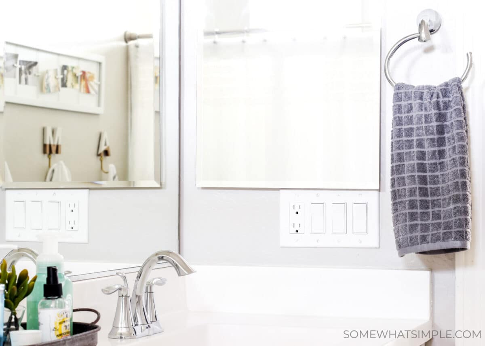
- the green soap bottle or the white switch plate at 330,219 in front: the green soap bottle
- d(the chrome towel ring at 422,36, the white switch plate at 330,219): 0.4 m
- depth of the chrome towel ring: 1.6 m
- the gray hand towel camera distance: 1.5 m
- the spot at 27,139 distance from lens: 1.3 m
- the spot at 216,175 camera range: 1.7 m
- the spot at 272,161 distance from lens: 1.7 m
